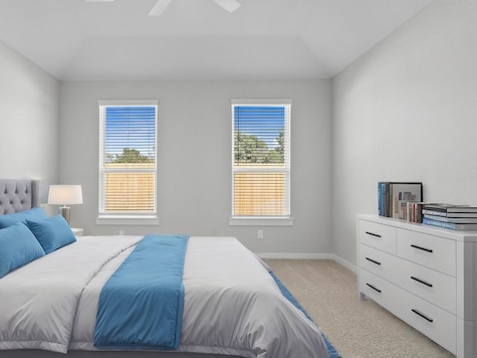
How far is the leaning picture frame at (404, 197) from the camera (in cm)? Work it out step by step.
Edges: (403, 182), (403, 219)
Physical size ≈ 32.7 cm
Apparent size = 219 − 182 = 37 px
Focal length ≈ 340 px
Distance from the camera = focal length × physical size / apparent size = 340 × 32.7 / 37 = 300.5 cm
